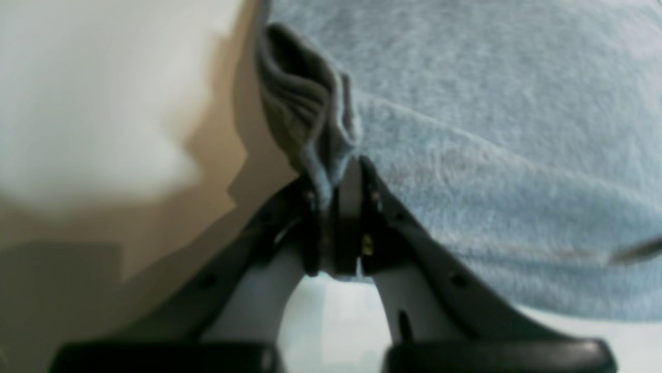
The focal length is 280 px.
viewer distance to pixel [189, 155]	4.6 inches
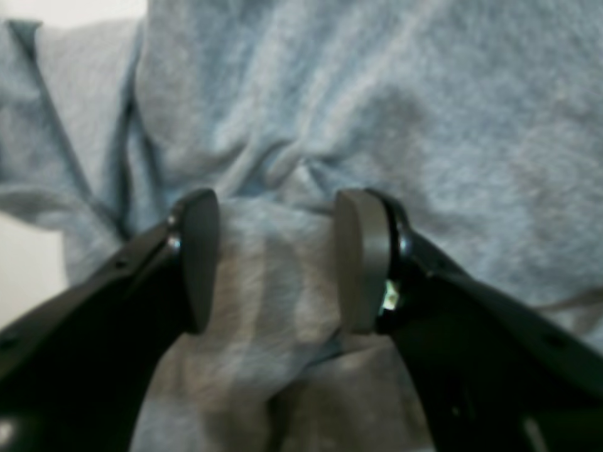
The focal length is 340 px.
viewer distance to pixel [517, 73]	4.9 inches
